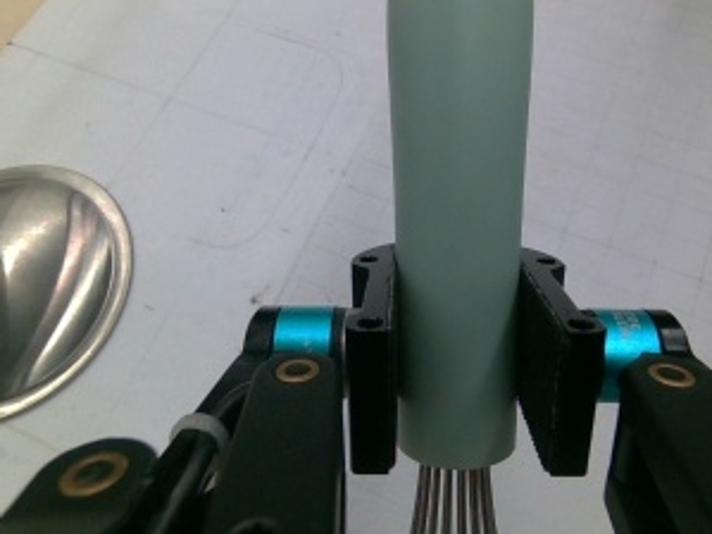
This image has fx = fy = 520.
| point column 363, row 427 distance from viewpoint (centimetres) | 8 |
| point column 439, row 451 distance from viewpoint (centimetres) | 10 |
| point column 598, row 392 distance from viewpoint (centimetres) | 8 |
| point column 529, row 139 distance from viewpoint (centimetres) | 29 |
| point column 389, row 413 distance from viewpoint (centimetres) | 8 |
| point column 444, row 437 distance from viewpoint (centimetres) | 10 |
